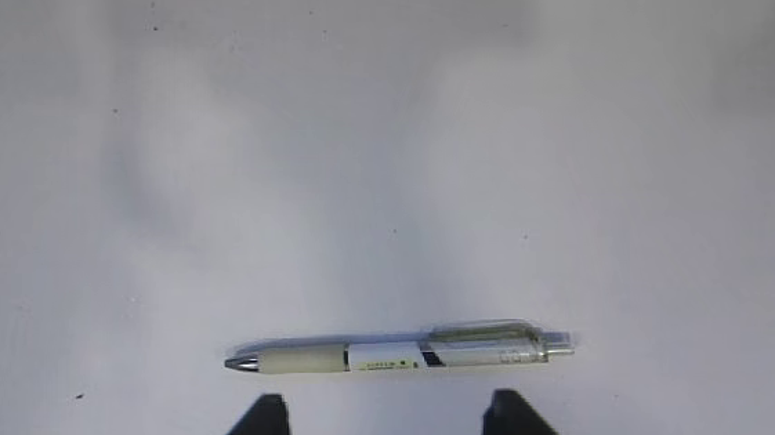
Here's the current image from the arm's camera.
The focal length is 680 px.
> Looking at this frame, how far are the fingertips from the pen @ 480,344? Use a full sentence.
From the end effector fingertips to the pen @ 480,344 it is 0.166 m.
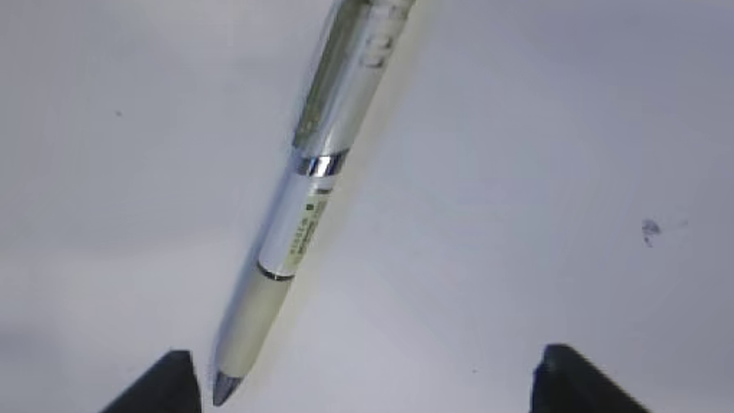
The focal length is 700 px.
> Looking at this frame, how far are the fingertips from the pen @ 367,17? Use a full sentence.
From the end effector fingertips to the pen @ 367,17 it is 0.086 m.
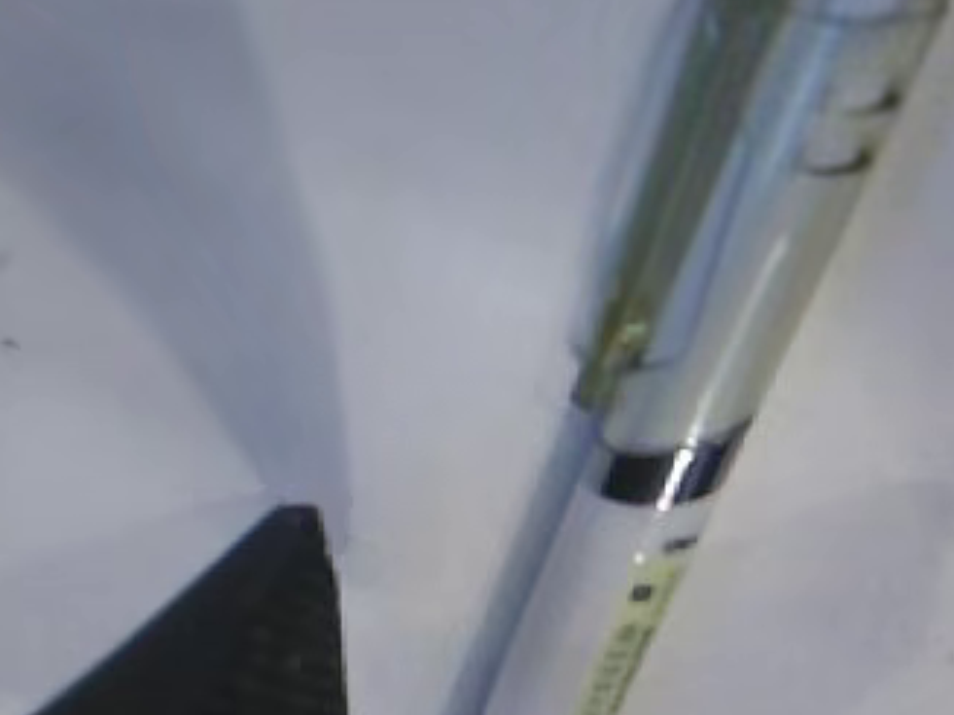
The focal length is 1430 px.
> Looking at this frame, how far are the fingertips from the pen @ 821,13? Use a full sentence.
From the end effector fingertips to the pen @ 821,13 it is 0.048 m.
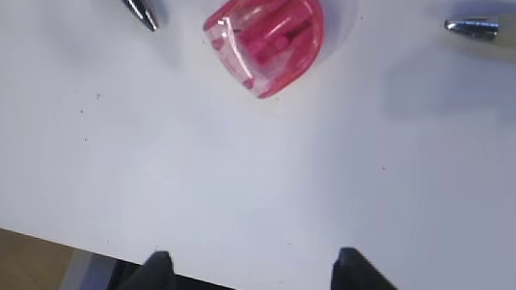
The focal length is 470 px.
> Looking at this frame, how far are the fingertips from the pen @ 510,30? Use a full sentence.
From the end effector fingertips to the pen @ 510,30 it is 0.119 m.
